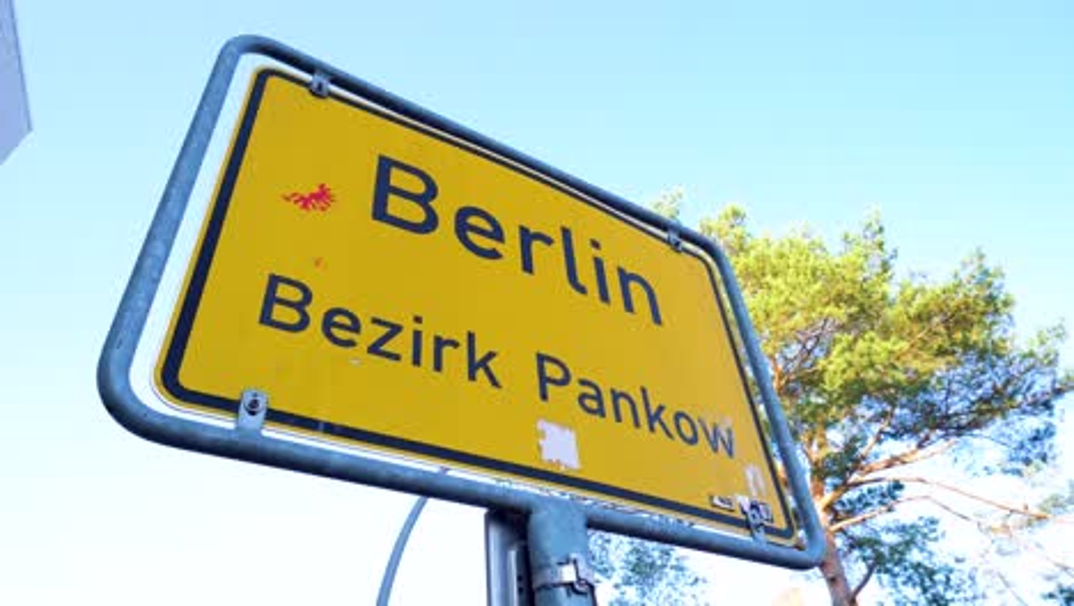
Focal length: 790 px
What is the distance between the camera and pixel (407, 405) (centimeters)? Close to 120.9 cm.
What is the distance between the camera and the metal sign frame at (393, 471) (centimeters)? Close to 111.2 cm.
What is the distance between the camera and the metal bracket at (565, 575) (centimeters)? Close to 105.9 cm.
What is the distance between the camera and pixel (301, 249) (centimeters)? Close to 129.5 cm.
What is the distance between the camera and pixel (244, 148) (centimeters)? Close to 139.2 cm.
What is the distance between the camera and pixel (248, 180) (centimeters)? Close to 134.0 cm.
